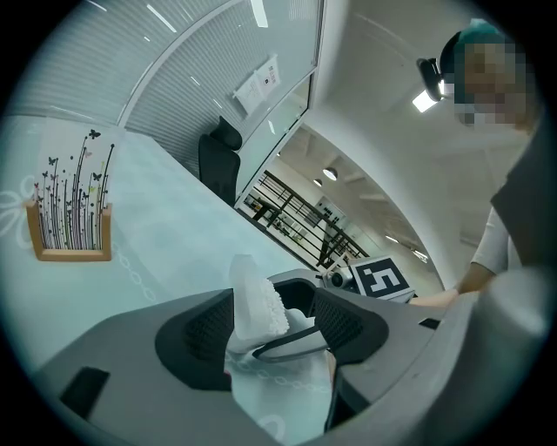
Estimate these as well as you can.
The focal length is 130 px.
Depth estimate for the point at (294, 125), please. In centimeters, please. It's 201 centimeters away.
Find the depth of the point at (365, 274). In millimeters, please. 137 millimeters.
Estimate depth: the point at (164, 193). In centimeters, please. Maybe 26 centimeters.
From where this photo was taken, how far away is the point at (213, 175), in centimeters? Approximately 80 centimeters.
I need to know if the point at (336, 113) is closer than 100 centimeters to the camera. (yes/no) no
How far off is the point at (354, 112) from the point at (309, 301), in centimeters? Estimated: 328 centimeters.
